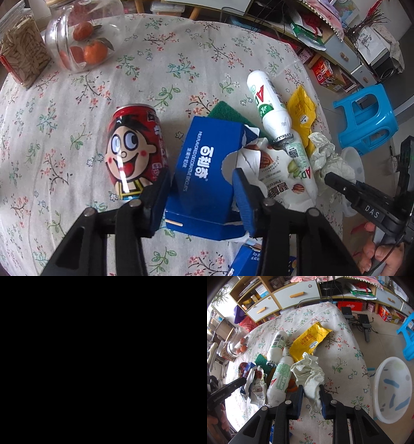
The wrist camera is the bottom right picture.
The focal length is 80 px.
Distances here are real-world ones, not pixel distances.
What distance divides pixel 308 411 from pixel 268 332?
0.324m

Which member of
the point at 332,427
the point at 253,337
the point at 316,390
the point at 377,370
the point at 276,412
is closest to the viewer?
the point at 276,412

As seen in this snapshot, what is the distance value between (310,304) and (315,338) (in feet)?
2.239

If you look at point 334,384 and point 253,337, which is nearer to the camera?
point 334,384

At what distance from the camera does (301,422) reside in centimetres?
14.3

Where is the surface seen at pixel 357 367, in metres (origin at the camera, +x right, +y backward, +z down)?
(0.101, -0.153, 0.001)

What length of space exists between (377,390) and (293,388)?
0.623 feet

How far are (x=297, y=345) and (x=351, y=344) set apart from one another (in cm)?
13.4

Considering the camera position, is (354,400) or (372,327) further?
(372,327)

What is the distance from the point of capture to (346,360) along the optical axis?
0.163 meters

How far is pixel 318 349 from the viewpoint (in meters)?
0.190

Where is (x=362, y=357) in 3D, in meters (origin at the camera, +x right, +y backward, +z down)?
(0.122, -0.161, -0.022)

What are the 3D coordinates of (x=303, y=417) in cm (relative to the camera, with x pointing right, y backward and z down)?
(-1.7, -14.7, 11.0)

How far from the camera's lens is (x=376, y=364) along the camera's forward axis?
1.368 feet

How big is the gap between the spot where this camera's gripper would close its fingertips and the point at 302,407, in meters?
0.061

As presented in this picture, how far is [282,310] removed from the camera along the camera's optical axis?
0.613 meters

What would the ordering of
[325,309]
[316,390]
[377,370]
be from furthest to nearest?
[325,309]
[377,370]
[316,390]

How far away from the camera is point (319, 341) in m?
0.187

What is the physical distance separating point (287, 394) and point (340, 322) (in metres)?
0.248

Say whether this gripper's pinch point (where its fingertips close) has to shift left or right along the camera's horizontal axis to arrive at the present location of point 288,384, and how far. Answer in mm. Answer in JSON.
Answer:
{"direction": "left", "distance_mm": 48}

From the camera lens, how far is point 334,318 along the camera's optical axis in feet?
0.693

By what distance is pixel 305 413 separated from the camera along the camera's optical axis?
150 millimetres

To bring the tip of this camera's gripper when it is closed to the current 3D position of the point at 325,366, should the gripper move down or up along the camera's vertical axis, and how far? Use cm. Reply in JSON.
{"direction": "up", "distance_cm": 3.8}

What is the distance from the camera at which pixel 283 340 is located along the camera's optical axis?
196mm

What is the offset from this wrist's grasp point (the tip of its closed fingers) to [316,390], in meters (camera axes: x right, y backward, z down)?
(0.006, 0.028, -0.006)

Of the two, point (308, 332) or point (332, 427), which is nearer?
point (332, 427)

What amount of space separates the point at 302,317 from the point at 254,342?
245mm
